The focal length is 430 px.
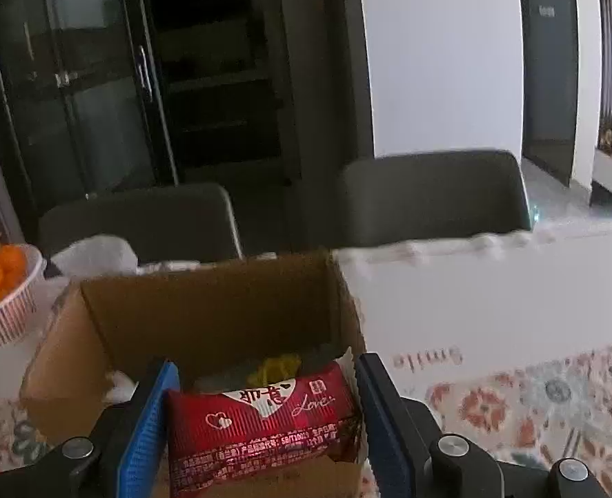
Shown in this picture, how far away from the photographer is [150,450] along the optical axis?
3.20 inches

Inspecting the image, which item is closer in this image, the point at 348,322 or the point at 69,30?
the point at 348,322

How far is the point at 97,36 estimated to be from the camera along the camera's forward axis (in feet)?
4.172

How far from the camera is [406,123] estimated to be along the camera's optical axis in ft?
4.585

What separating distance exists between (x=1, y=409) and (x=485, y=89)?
1.587m

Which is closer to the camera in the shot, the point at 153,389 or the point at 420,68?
the point at 153,389

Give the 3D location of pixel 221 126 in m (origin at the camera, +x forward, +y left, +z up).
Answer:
(3.171, 0.648, 0.960)

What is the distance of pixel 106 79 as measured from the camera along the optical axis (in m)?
1.353

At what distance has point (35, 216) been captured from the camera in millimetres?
1575

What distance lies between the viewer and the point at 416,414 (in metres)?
0.086

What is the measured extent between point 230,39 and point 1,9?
7.037 feet

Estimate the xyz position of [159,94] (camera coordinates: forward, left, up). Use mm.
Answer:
(1394, 518, 558)

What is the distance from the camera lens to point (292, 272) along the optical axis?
0.359m

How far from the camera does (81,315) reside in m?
0.342

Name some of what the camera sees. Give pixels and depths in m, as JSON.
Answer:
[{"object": "red packet", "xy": [257, 436], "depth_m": 0.090}, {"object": "cardboard box", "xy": [188, 324], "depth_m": 0.376}]

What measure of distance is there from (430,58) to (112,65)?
1122mm

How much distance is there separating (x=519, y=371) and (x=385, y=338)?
0.532 ft
